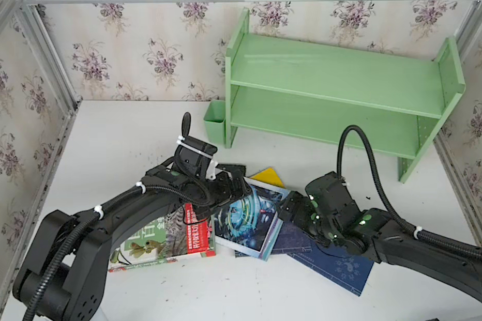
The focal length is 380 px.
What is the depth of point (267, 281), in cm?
86.5
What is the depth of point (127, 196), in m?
0.569
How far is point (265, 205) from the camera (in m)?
0.931
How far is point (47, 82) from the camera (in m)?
1.144
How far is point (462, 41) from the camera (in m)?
1.092
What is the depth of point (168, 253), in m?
0.859
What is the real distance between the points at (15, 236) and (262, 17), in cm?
88.6
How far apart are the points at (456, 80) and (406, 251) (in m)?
0.421
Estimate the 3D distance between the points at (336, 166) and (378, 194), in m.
0.175
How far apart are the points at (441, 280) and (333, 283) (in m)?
0.370
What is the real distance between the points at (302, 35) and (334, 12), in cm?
11.2
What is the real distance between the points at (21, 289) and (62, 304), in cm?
6.3
